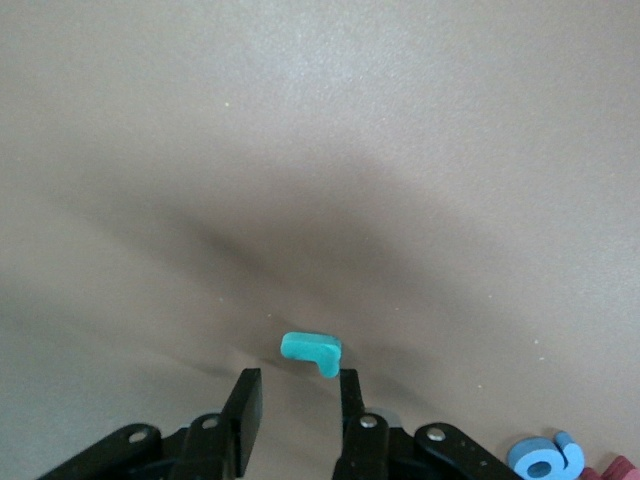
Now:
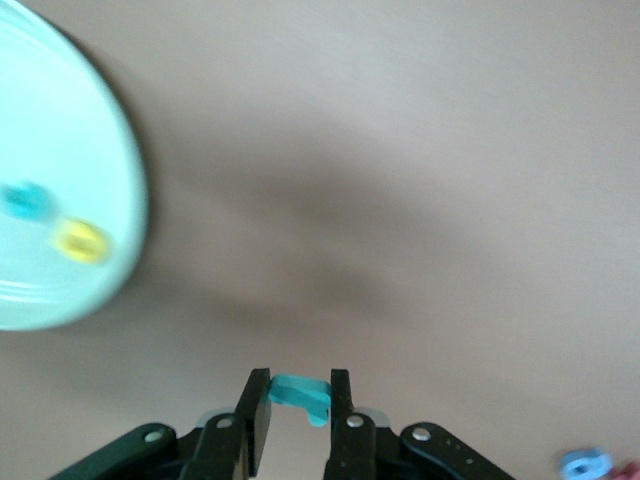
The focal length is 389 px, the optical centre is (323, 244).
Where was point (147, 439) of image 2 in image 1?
on the gripper
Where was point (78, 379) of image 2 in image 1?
out of view
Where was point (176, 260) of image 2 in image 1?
out of view
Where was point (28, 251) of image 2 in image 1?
out of view
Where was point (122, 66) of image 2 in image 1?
out of view
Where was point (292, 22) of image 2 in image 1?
out of view
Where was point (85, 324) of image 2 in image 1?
out of view
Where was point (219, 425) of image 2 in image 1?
on the gripper
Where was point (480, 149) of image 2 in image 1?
out of view
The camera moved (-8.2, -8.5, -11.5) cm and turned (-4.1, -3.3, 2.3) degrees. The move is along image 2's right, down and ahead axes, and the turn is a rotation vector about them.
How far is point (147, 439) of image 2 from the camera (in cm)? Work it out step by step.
Match in image 1: it moves with the camera, so can't triangulate
Depth ≈ 10.6 cm
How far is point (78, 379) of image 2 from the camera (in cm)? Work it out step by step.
Match in image 1: out of view, so can't triangulate
Depth ≈ 29.1 cm
